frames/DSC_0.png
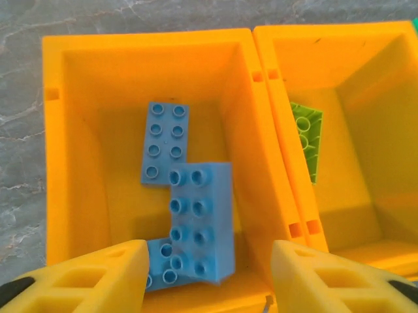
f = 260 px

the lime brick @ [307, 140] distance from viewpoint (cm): 20
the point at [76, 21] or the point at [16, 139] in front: point at [16, 139]
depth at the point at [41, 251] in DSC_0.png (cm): 18
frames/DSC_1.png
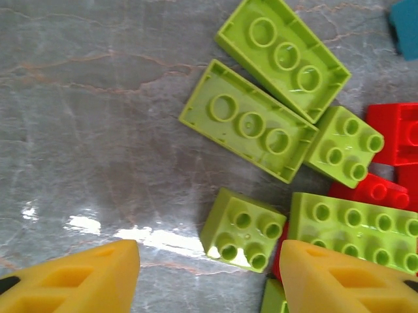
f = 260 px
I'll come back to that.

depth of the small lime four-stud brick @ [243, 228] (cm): 12
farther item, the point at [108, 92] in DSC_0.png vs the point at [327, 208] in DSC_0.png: point at [327, 208] in DSC_0.png
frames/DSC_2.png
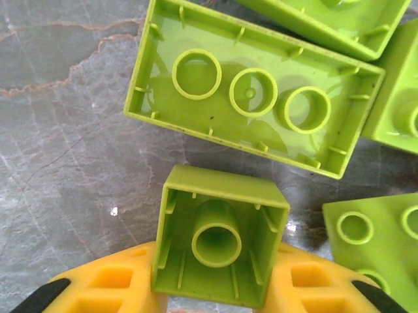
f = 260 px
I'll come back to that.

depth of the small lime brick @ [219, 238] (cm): 8
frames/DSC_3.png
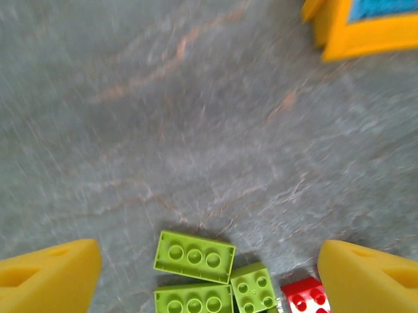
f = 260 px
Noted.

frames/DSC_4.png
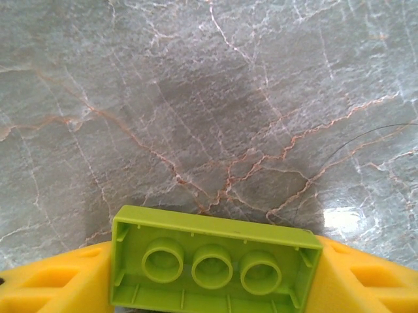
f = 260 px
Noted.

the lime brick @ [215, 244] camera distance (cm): 8
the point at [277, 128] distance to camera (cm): 8
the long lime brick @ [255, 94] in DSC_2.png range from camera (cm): 7
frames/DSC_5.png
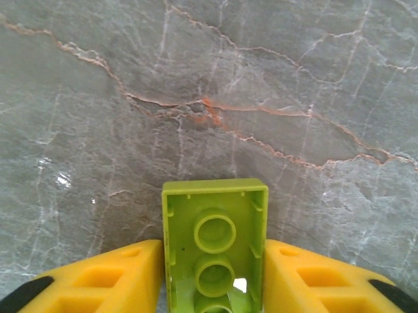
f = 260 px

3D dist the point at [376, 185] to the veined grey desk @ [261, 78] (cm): 6
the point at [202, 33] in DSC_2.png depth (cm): 7
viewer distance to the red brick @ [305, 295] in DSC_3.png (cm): 21
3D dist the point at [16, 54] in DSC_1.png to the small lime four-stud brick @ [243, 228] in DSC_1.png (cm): 13
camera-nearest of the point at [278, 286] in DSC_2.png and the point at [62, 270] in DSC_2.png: point at [278, 286] in DSC_2.png
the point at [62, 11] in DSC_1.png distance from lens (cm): 11
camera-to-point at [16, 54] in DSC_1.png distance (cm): 11
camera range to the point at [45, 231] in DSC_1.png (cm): 12
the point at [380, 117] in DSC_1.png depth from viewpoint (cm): 14
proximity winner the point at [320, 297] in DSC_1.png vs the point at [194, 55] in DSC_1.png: point at [320, 297] in DSC_1.png
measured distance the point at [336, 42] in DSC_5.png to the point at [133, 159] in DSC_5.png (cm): 8
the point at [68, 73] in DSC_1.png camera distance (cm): 11
